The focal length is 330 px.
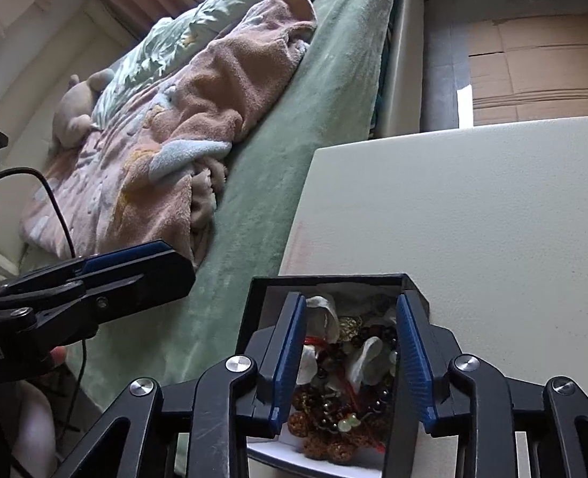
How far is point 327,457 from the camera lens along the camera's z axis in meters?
0.171

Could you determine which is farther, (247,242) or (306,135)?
(306,135)

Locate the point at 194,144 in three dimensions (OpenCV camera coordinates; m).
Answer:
(-0.125, -0.113, 0.382)

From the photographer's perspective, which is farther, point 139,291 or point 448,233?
point 448,233

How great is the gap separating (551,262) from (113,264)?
0.255 meters

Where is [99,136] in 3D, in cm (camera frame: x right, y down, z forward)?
(-77.7, -37.3, 108.3)

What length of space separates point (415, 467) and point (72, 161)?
1.559 metres

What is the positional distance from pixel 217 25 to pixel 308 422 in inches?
33.15

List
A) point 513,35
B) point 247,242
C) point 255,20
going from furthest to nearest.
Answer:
1. point 513,35
2. point 255,20
3. point 247,242

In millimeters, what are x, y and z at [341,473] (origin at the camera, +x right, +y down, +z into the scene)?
(20, 128, 145)

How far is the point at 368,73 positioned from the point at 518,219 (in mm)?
380

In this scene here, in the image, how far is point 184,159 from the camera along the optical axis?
370mm

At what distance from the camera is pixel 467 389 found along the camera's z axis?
0.064 meters

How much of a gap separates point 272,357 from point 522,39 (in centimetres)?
120.8

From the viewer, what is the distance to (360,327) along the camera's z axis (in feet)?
0.595

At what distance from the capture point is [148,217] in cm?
35.9

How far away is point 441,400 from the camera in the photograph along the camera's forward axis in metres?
0.065

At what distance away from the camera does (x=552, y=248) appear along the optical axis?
161mm

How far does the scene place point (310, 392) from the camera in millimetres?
190

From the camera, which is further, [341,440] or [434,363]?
[341,440]

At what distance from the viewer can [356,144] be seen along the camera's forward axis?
0.989 ft

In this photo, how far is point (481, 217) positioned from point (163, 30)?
1315 mm

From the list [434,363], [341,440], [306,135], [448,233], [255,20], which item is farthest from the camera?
[255,20]
